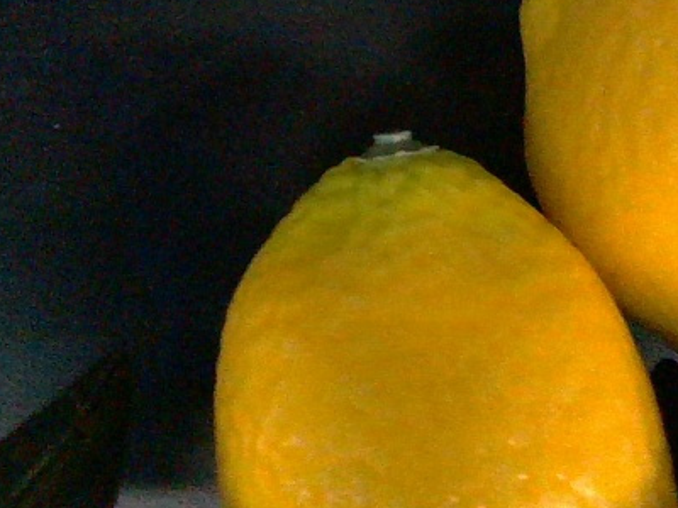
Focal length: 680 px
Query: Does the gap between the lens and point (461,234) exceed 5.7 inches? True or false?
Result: False.
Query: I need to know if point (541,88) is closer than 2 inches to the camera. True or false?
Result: False.
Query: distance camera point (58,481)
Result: 3.0 inches.
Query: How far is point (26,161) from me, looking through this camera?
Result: 4.4 inches.
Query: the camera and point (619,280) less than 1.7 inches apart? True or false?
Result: False.
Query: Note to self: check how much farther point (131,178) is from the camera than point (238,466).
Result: 1.7 inches.
